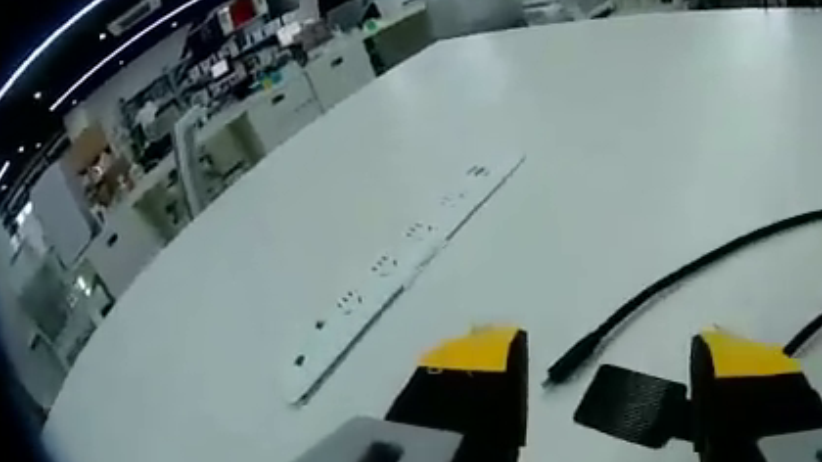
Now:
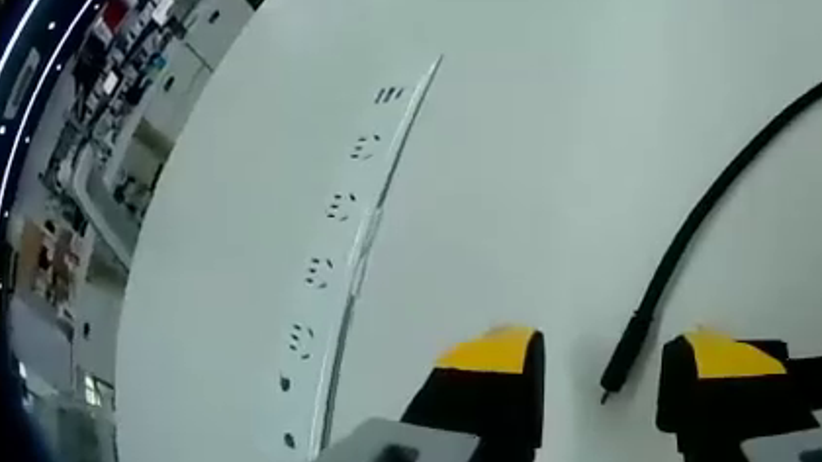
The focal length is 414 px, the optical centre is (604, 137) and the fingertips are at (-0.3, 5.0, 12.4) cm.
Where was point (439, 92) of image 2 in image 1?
[517, 180]
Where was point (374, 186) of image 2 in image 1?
[449, 226]
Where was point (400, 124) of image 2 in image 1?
[481, 192]
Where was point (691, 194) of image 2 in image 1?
[657, 277]
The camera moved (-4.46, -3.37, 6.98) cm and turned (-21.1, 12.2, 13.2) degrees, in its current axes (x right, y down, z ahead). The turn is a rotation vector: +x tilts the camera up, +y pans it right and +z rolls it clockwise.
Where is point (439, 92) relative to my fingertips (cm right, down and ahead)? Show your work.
Match in image 1: (517, 180)
Lens distortion: too large to triangulate
Depth by eye ~ 24.7 cm
Right of the camera ~ -10.5 cm
Down from the camera ~ -2.8 cm
From the fingertips = (right, down, depth) - fingertips = (-10.5, -2.8, 24.7) - (-0.3, 5.0, 12.4) = (-10.2, -7.8, 12.3) cm
If I closed now, would that point be between the fingertips? no
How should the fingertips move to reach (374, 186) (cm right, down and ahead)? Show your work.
Match in image 1: (449, 226)
Lens distortion: too large to triangulate
Depth by eye ~ 21.6 cm
Right of the camera ~ -13.5 cm
Down from the camera ~ 2.9 cm
From the fingertips = (right, down, depth) - fingertips = (-13.5, 2.9, 21.6) - (-0.3, 5.0, 12.4) = (-13.2, -2.1, 9.2) cm
If I closed now, would that point be between the fingertips? no
